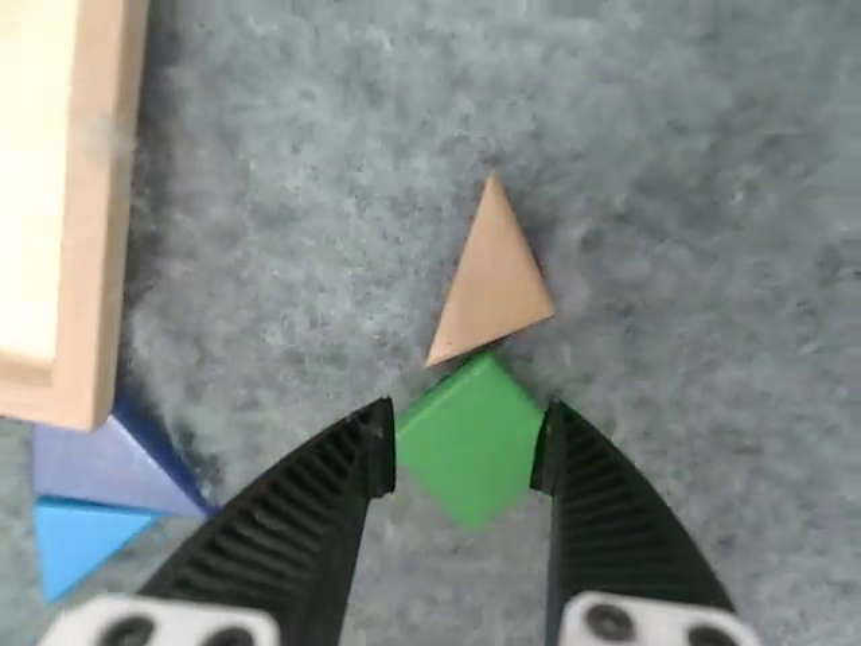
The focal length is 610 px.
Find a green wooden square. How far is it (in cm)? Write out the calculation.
Pixel: (467, 438)
Endpoints: (430, 392), (523, 493)
Span in the image = sqrt((523 - 430)^2 + (493 - 392)^2) = 137 px
Physical span: about 3.6 cm
Distance from the camera = focal length * physical span / span in the image = 610 * 3.6 / 137 = 16.0 cm
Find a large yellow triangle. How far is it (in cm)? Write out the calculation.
Pixel: (498, 295)
Endpoints: (458, 268), (551, 300)
Span in the image = sqrt((551 - 458)^2 + (300 - 268)^2) = 98 px
Physical span: about 2.3 cm
Distance from the camera = focal length * physical span / span in the image = 610 * 2.3 / 98 = 14.3 cm
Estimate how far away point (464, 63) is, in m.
0.134
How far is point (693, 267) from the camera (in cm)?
14.7
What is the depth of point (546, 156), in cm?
14.0
